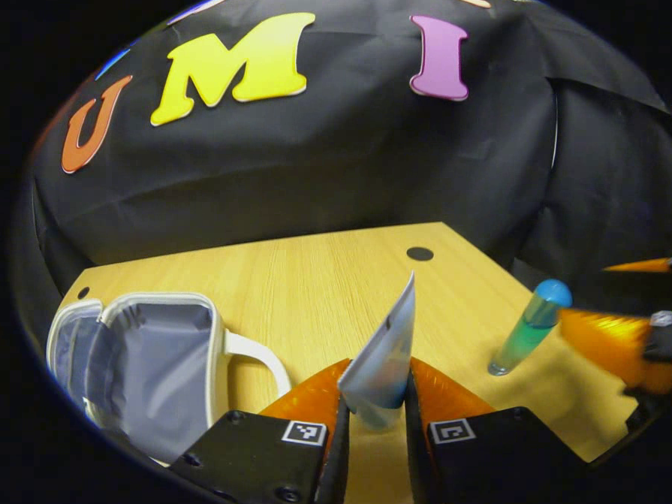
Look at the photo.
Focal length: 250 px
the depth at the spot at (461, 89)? 14 inches
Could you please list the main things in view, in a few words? Open case, table, coloured letters, bottle, grippers, held pale item, black backdrop
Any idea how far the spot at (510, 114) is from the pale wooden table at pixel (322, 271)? 25 inches
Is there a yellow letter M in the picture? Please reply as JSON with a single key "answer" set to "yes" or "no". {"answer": "yes"}
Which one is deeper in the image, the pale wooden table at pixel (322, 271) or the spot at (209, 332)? the pale wooden table at pixel (322, 271)
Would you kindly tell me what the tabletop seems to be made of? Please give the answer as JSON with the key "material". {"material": "wood"}
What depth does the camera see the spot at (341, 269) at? 16 inches
